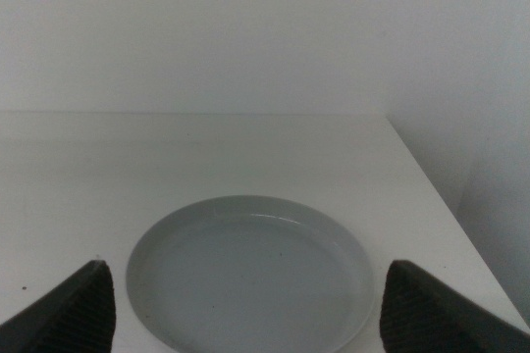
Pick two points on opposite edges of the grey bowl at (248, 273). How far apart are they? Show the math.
Actual size ≈ 18.7 cm
Opposite edges: (126, 274), (374, 274)
Apparent size = 374 - 126 = 248 px
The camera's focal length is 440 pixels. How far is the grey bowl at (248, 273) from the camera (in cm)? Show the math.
Distance from the camera = focal length × actual size / apparent size = 440 × 18.7 / 248 = 33.2 cm
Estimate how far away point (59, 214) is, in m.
0.420
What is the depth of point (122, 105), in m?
0.635
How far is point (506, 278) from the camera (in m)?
0.562
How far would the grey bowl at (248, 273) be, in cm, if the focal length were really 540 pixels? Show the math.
Distance from the camera = focal length × actual size / apparent size = 540 × 18.7 / 248 = 40.7 cm
